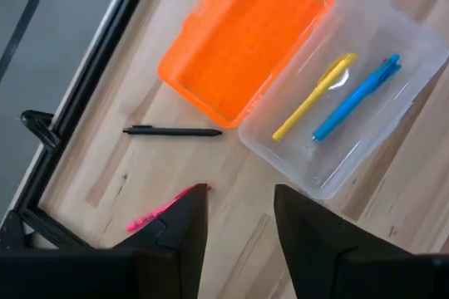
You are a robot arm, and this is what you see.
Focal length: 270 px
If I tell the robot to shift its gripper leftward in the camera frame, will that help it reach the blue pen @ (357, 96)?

no

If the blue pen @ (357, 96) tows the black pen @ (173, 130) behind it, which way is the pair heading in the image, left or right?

right

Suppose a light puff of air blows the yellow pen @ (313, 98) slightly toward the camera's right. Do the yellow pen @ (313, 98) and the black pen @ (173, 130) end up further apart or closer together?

further apart

